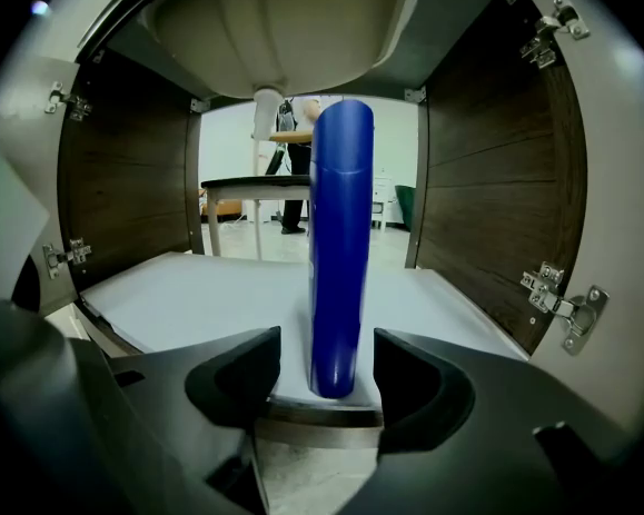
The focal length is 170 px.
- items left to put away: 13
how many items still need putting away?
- 13 items
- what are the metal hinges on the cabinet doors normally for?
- they attach the doors to the cabinet and let them swing open and shut.
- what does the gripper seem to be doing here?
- it seems to be picking up or placing a tall blue container in an open cabinet.
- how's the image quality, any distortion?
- it's a wide fisheye-style view with curved, darkened edges and slightly soft detail.
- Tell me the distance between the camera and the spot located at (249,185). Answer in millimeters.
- Roughly 386 millimetres.
